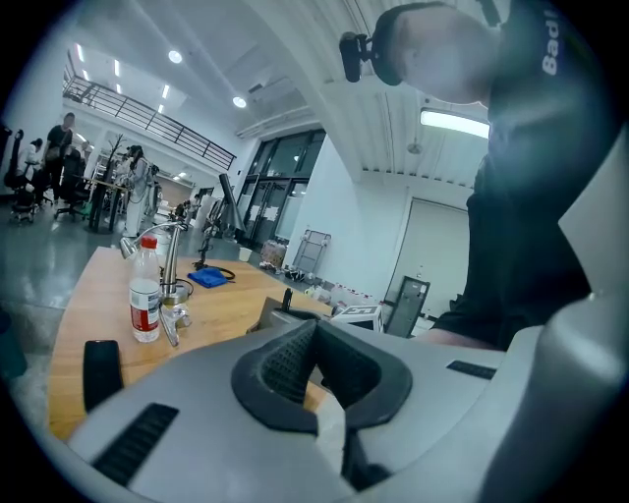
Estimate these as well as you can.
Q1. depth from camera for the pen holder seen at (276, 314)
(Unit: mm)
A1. 253

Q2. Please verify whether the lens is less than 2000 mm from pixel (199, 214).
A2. No.

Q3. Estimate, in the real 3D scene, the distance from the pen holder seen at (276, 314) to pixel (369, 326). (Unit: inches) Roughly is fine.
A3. 6

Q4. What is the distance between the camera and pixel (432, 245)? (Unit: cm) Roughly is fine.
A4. 233

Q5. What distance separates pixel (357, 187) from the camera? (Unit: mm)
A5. 2963

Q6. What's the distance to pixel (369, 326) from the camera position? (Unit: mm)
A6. 181

